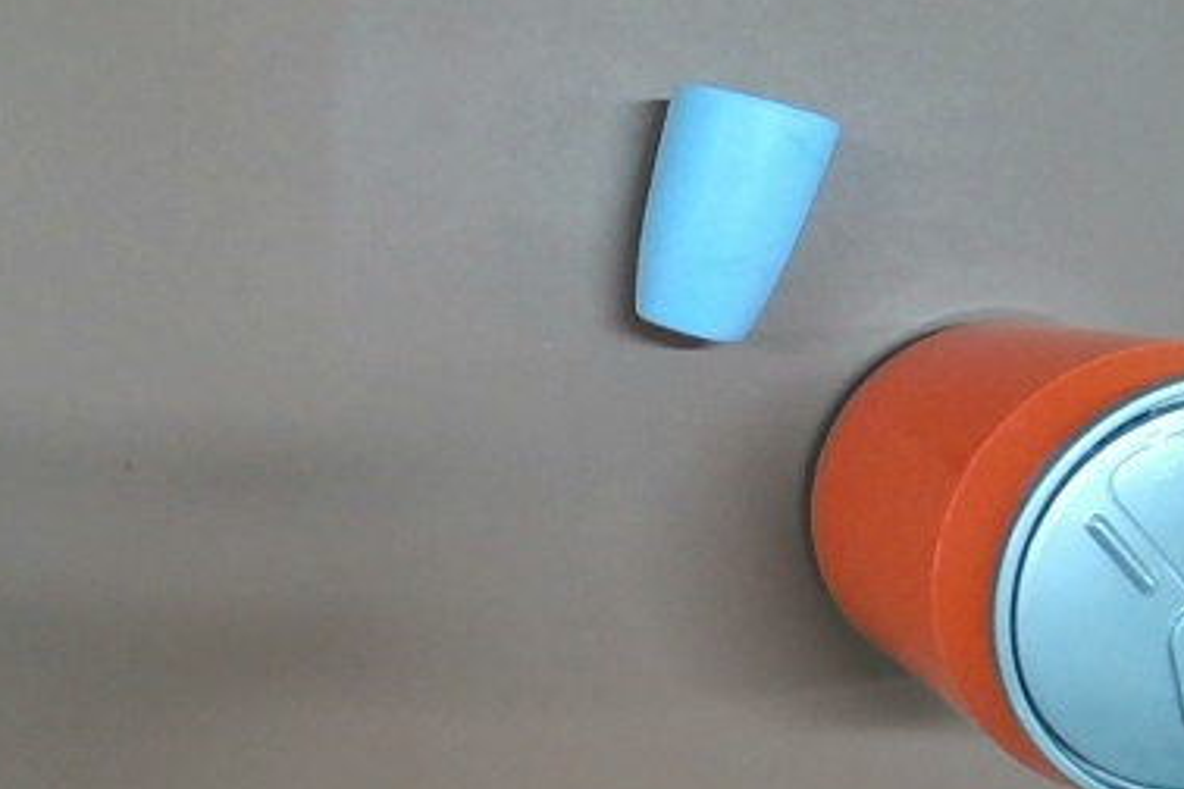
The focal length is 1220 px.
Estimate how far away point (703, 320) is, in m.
0.561
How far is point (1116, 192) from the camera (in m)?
0.591
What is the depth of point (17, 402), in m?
0.607
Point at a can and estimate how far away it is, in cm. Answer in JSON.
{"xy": [1141, 565], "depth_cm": 42.1}
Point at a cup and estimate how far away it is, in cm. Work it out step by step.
Pixel: (731, 217)
Opposite edges: (694, 340), (758, 98)
Span in pixels = sqrt((758 - 694)^2 + (340 - 98)^2) = 250 px
True span: about 10.9 cm
Depth = focal length * true span / span in pixels = 1220 * 10.9 / 250 = 53.2 cm
